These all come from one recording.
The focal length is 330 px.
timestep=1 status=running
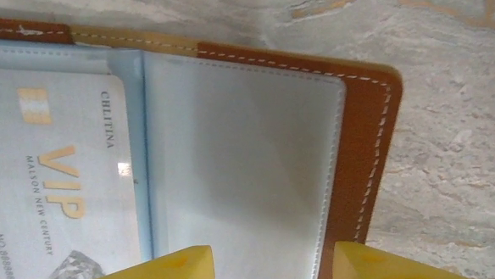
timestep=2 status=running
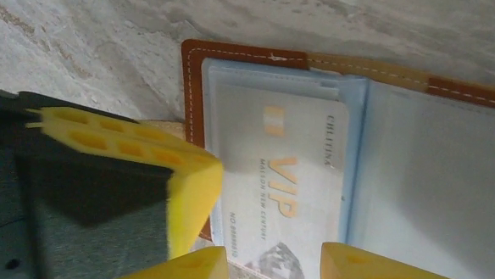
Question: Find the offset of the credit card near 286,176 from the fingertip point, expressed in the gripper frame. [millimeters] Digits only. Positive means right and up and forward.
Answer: [+5, +5, +36]

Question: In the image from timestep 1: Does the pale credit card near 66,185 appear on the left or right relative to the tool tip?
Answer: left

